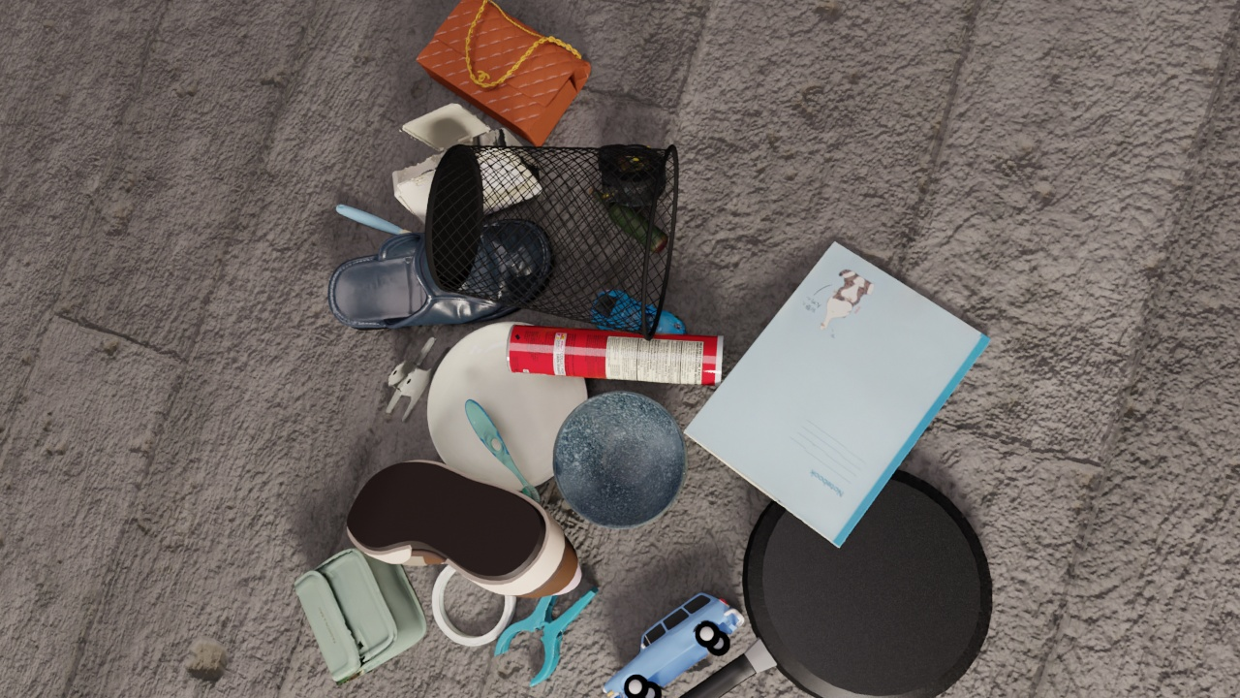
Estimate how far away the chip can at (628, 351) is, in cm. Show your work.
Opposite edges: (506, 349), (722, 363)
Real span across the view: about 21.9 cm
Span in the image = sqrt((722 - 506)^2 + (363 - 349)^2) = 216 px
Focal length: about 890 px
Depth = focal length * real span / span in the image = 890 * 21.9 / 216 = 90.2 cm
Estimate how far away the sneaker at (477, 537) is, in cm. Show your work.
Opposite edges: (350, 508), (580, 572)
Real span across the view: about 24.9 cm
Span in the image = sqrt((580 - 350)^2 + (572 - 508)^2) = 239 px
Depth = focal length * real span / span in the image = 890 * 24.9 / 239 = 92.7 cm
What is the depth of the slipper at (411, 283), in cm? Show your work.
Opposite edges: (327, 293), (551, 265)
Real span across the view: about 24.6 cm
Span in the image = sqrt((551 - 327)^2 + (293 - 265)^2) = 226 px
Depth = focal length * real span / span in the image = 890 * 24.6 / 226 = 96.9 cm
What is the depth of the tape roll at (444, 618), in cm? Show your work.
Opposite edges: (432, 588), (508, 624)
Real span across the view: about 9.0 cm
Span in the image = sqrt((508 - 432)^2 + (624 - 588)^2) = 84 px
Depth = focal length * real span / span in the image = 890 * 9.0 / 84 = 95.4 cm
